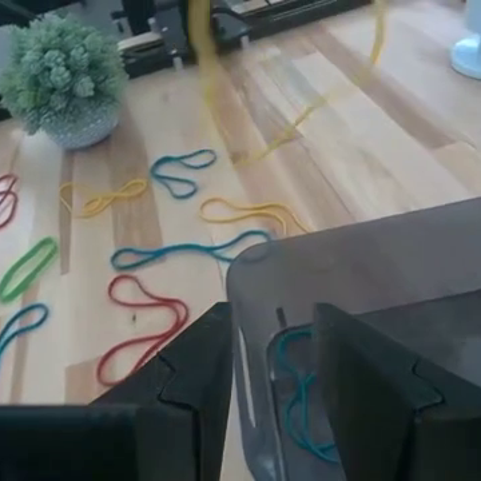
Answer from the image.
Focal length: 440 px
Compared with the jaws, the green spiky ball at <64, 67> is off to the left.
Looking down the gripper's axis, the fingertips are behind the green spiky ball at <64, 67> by 38.8 cm.
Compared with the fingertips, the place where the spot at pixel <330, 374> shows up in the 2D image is lower.
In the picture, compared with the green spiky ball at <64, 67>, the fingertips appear lower.
